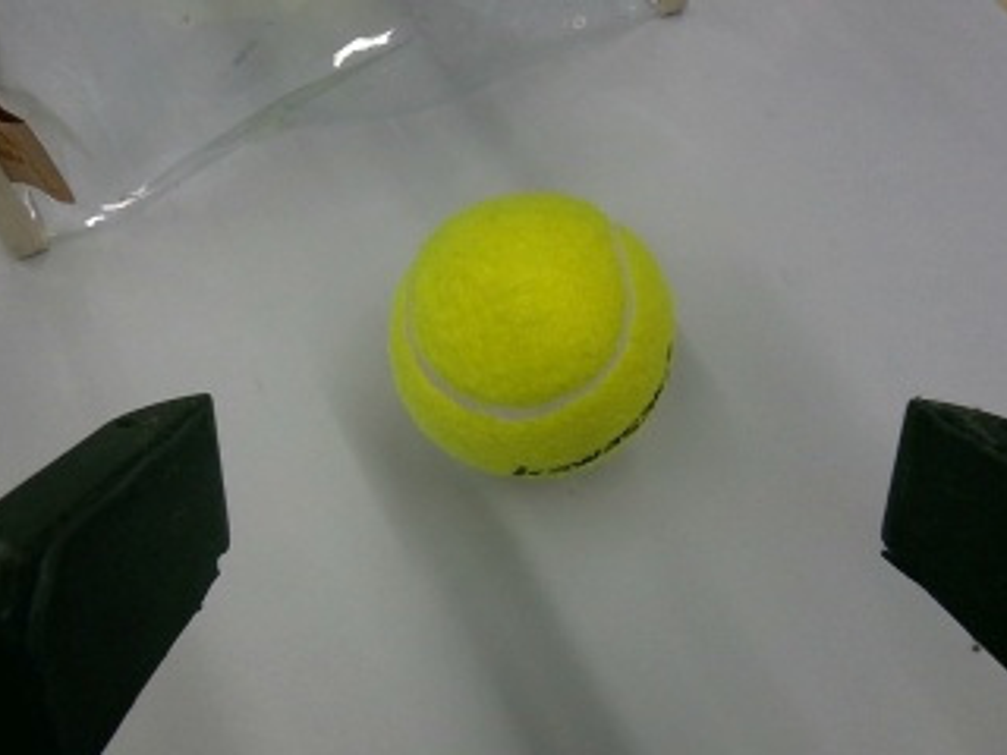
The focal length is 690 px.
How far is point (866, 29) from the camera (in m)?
0.25
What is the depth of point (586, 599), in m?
0.17
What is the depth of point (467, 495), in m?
0.18
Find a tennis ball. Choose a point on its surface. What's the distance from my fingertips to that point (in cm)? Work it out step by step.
Where the fingertips would meet: at (549, 429), depth ≈ 11.2 cm
Tennis ball: at (533, 319), depth ≈ 13.1 cm
Forward = object depth - fingertip depth = 13.1 - 11.2 = 1.9 cm
Right of the fingertips ≈ -0.2 cm
Down from the fingertips ≈ -2.0 cm
Total distance = √(forward² + right² + down²) = √(1.9² + (-0.2)² + (-2.0)²) = 2.8 cm
